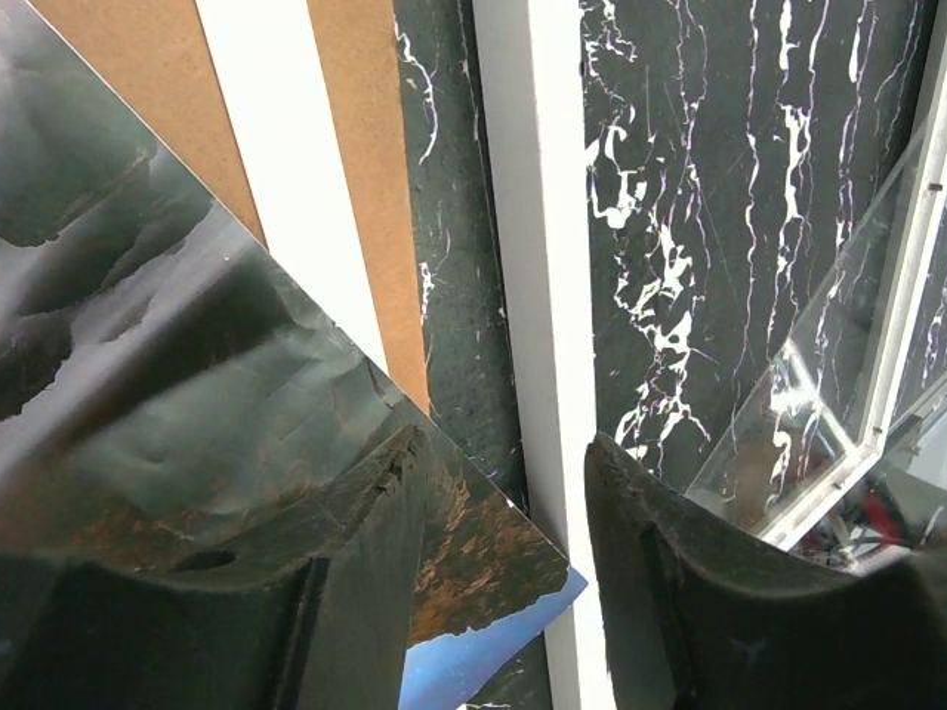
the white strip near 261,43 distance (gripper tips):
108mm
